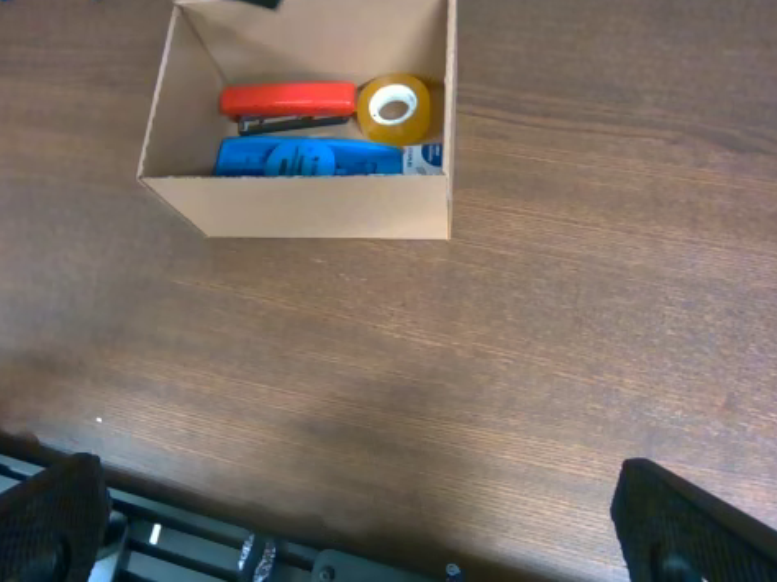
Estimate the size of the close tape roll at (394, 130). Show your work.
Real size: about 5.5 cm
Edge pixels: (358, 109), (430, 109)
Apparent size = 430 - 358 = 72 px
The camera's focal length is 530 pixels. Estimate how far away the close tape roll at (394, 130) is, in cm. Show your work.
Distance = focal length * real size / apparent size = 530 * 5.5 / 72 = 40.5 cm
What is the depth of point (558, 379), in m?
0.352
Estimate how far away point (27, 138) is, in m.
0.484
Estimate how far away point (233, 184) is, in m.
0.320
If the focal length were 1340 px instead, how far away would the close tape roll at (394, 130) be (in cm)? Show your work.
Distance = focal length * real size / apparent size = 1340 * 5.5 / 72 = 102.4 cm
